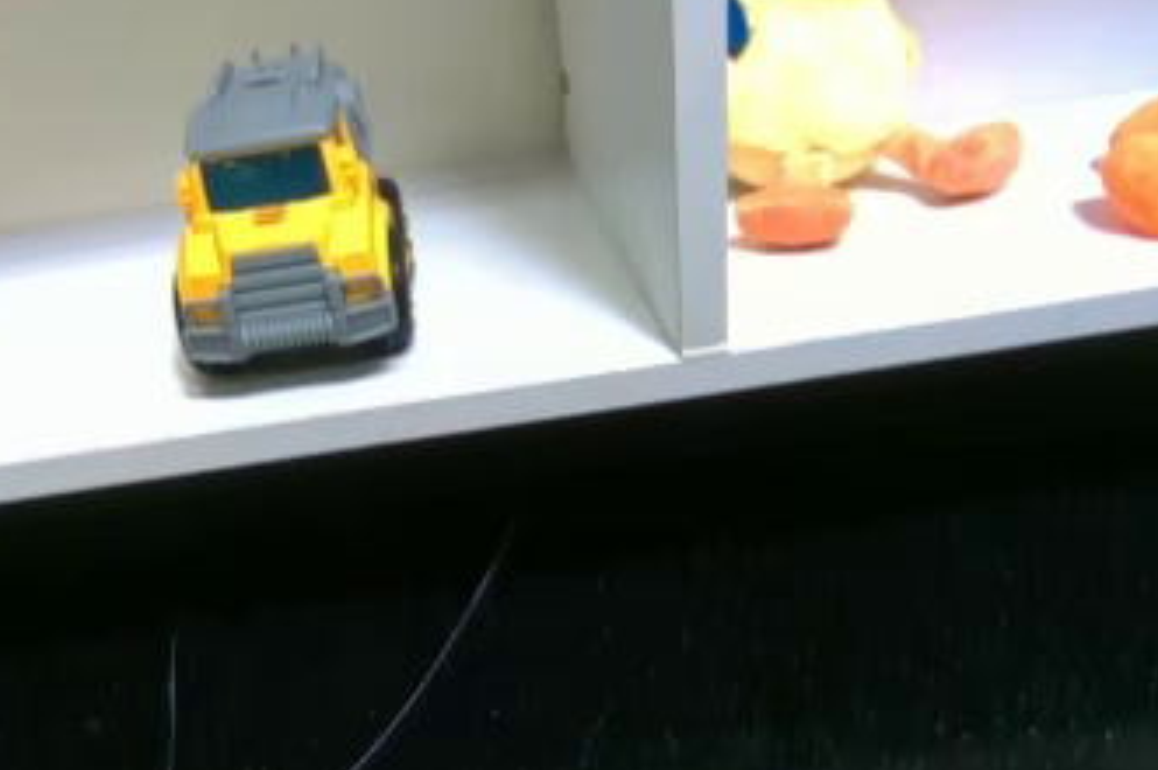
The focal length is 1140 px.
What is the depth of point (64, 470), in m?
0.302
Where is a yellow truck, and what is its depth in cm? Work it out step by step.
Pixel: (292, 285)
Opposite edges: (293, 50), (293, 351)
Span in pixels = 351 - 50 = 301 px
Real span ≈ 8.3 cm
Distance from the camera = focal length * real span / span in pixels = 1140 * 8.3 / 301 = 31.4 cm
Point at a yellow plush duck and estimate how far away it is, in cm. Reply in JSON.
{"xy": [820, 36], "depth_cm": 34.0}
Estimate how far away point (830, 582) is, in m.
0.364
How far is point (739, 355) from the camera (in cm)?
29.8
